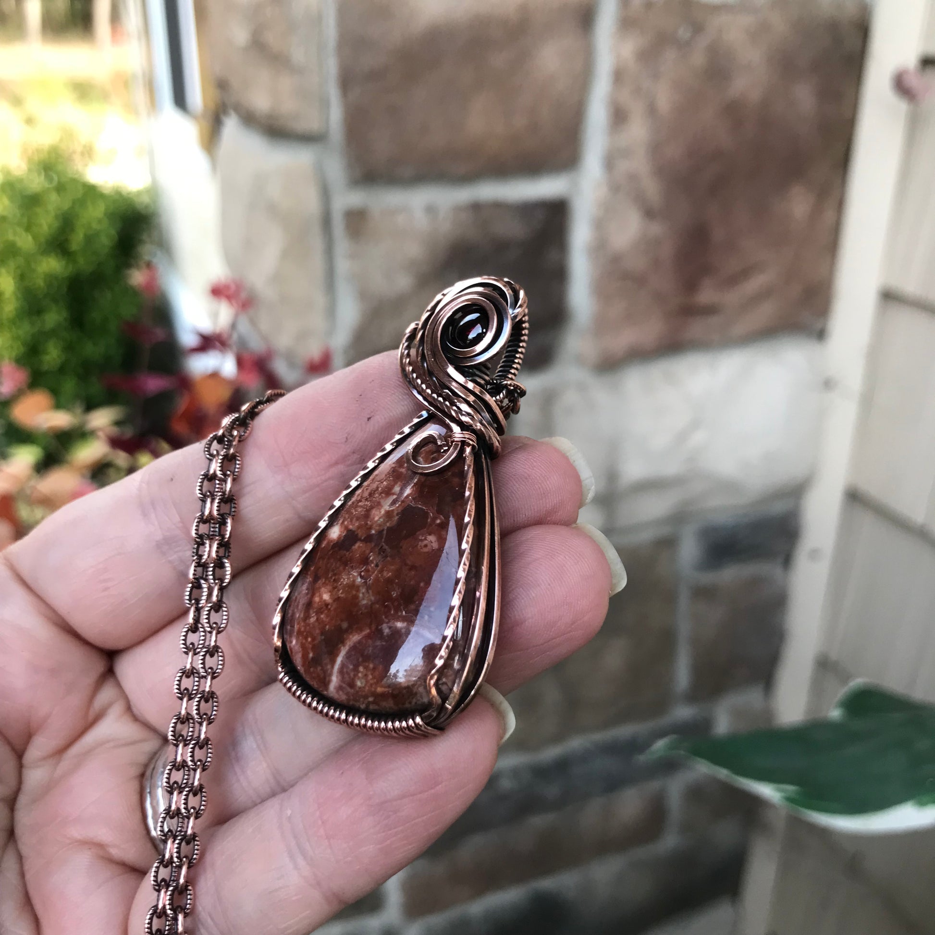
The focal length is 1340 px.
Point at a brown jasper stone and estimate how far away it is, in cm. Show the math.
Position in the image: (381, 588)
Endpoints: (345, 703), (437, 428)
Apparent size = √((437 − 345)² + (703 − 428)²) = 290 px
Real size ≈ 4.0 cm
Depth = focal length × real size ÷ apparent size = 1340 × 4.0 ÷ 290 = 18.5 cm
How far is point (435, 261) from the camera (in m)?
0.222
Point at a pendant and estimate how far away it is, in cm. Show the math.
Position in the image: (415, 535)
Endpoints: (355, 726), (494, 280)
Apparent size = √((494 − 355)² + (726 − 280)²) = 467 px
Real size ≈ 6.4 cm
Depth = focal length × real size ÷ apparent size = 1340 × 6.4 ÷ 467 = 18.4 cm
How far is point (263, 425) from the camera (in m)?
0.204
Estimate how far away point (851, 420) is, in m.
0.257
